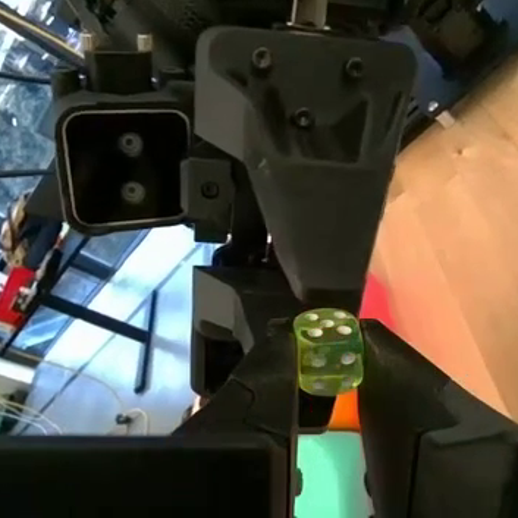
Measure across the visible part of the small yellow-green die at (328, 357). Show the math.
Actual span ≈ 1.9 cm
Opposite edges: (328, 308), (328, 396)
Span in the image = 396 − 308 = 88 px
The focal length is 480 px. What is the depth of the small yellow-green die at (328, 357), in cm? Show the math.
Distance = focal length × actual span / span in the image = 480 × 1.9 / 88 = 10.4 cm
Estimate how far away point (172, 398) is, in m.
2.428
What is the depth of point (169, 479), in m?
0.036
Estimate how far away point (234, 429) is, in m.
0.060
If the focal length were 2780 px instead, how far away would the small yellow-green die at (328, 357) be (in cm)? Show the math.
Distance = focal length × actual span / span in the image = 2780 × 1.9 / 88 = 60.0 cm
